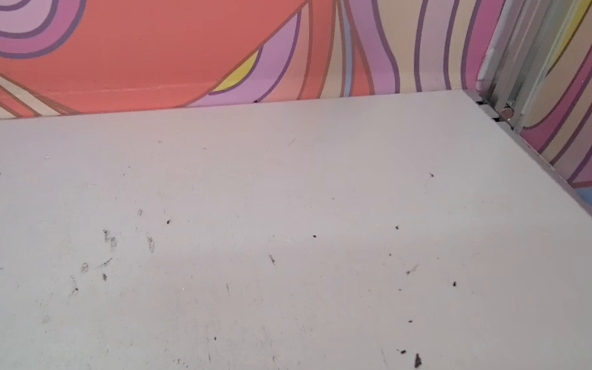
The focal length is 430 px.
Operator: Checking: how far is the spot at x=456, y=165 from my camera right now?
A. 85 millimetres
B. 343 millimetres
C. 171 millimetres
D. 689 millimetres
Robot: B
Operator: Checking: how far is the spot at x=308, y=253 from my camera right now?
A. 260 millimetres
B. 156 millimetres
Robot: A
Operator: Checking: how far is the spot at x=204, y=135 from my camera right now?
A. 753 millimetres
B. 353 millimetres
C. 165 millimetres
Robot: B
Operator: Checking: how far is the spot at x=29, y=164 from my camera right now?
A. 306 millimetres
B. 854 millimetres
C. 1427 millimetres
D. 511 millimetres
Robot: A
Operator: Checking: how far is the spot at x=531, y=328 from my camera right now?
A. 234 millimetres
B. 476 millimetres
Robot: A
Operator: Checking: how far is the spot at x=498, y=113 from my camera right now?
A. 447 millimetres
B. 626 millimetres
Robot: A
